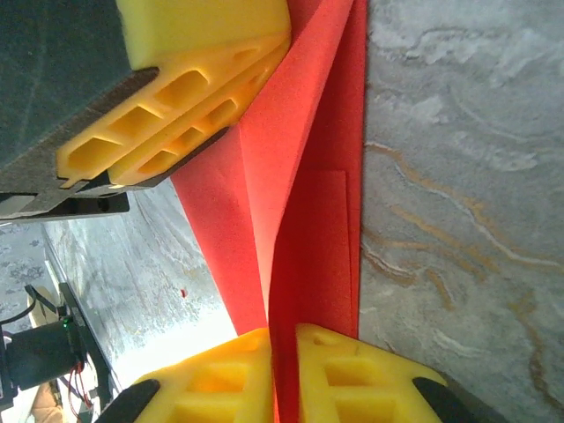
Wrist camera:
Operator: Which is at a greater distance from the camera, the spot at pixel (486, 362) or the spot at pixel (233, 100)? Answer in JSON.
Robot: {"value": "spot at pixel (233, 100)"}
Operator: Need to know the nearer one: the spot at pixel (508, 204) or the spot at pixel (311, 135). Answer in JSON.
Robot: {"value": "spot at pixel (508, 204)"}
Operator: Give the depth of the spot at pixel (211, 370) relative to the camera. Measure in millimetres. Answer in JSON.
Robot: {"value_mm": 71}
